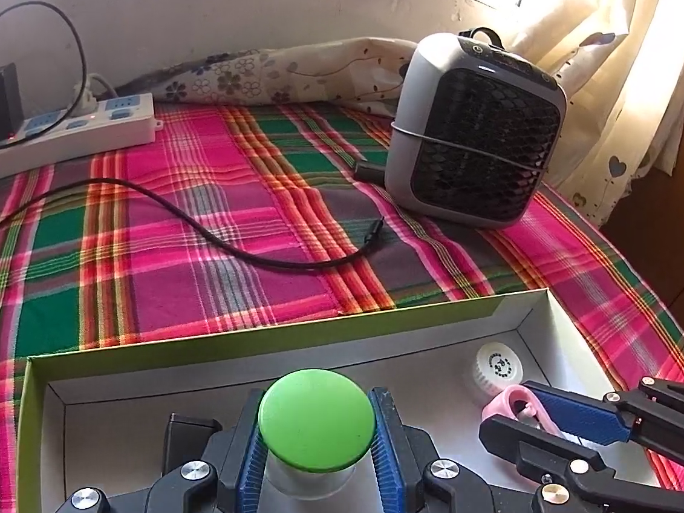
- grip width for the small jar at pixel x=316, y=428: 3.2 centimeters
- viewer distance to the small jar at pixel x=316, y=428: 9.8 centimeters
